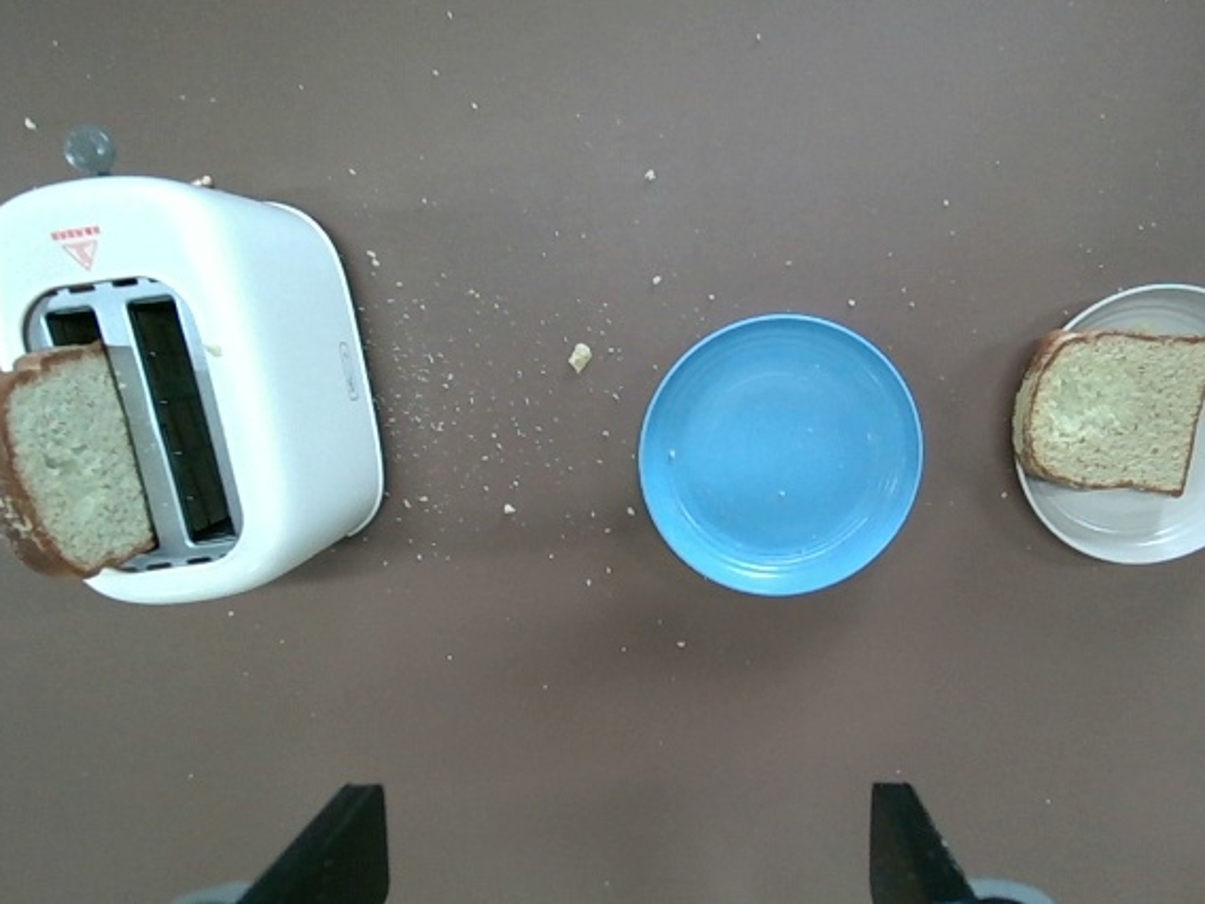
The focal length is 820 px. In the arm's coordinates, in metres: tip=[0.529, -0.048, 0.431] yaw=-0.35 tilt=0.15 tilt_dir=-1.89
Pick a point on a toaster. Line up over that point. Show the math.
Toaster: at (213, 291)
Spot straight below the gripper: (666, 439)
Offset right in the picture ~ -0.223 m
Offset up in the picture ~ 0.105 m
Picture right, in the arm's axes = (cos(yaw), sin(yaw)) = (cos(-0.35), sin(-0.35)) = (0.939, -0.343)
Picture up, in the arm's axes = (-sin(yaw), cos(yaw)) = (0.343, 0.939)
Move = offset right * picture right + offset up * picture up = -0.223 * (0.939, -0.343) + 0.105 * (0.343, 0.939) = (-0.173, 0.175) m
Target = tip + move = (0.529, -0.048) + (-0.173, 0.175) = (0.356, 0.127) m
Distance to move = sqrt((-0.173)**2 + 0.175**2) = 0.246 m
Lined up before moving (within 0.02 m)? 0.246 >= 0.02, so no
